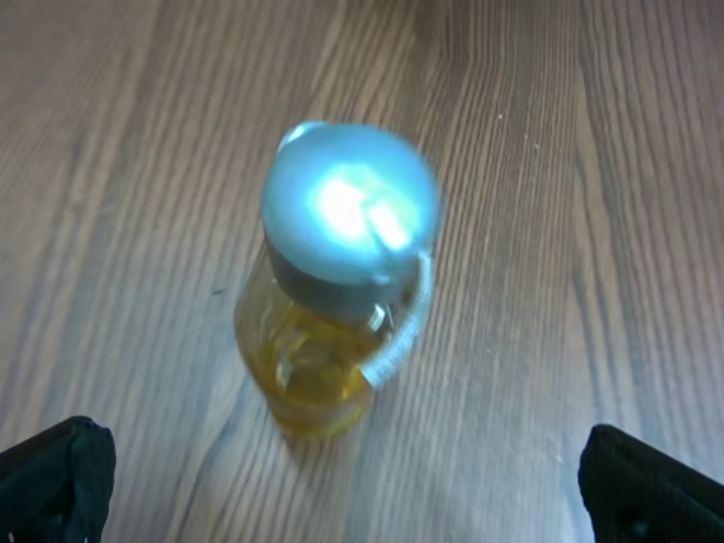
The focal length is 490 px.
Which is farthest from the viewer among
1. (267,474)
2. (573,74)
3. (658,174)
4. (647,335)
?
(573,74)

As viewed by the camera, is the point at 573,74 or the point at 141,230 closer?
the point at 141,230

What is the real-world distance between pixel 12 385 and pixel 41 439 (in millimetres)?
177

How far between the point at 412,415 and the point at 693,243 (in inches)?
7.38

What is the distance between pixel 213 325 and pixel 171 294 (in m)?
0.027

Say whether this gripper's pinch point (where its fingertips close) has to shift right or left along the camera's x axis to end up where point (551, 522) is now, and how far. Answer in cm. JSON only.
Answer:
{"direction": "right", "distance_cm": 8.7}

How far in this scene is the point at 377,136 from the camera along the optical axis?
84mm

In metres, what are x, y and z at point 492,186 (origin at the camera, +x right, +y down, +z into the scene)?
(0.074, -0.048, 0.281)

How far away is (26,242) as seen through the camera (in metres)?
0.243

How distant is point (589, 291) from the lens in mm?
261

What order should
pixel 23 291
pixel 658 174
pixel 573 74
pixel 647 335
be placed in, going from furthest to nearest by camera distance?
pixel 573 74 > pixel 658 174 > pixel 647 335 > pixel 23 291

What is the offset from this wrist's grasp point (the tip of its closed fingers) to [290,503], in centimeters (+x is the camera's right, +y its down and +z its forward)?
(-2.6, 6.6, 11.4)

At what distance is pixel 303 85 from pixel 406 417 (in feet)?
0.663

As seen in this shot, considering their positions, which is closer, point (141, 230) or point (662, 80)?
point (141, 230)

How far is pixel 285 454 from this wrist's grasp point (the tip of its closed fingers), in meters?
0.133

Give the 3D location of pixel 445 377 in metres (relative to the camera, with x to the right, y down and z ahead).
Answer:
(0.040, 0.051, 0.236)

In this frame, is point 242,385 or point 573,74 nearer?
point 242,385

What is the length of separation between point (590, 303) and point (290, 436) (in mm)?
166

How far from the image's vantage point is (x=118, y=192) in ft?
0.848

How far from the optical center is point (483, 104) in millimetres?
304

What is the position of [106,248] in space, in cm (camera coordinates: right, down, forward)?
(-13.1, -1.2, 24.6)

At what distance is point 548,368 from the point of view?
24.3 centimetres

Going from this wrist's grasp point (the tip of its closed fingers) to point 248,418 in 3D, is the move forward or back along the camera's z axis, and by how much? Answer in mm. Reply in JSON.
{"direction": "forward", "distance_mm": 125}

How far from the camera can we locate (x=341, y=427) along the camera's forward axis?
22.0 cm

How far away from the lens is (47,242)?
24.4 centimetres

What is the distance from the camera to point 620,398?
240 mm
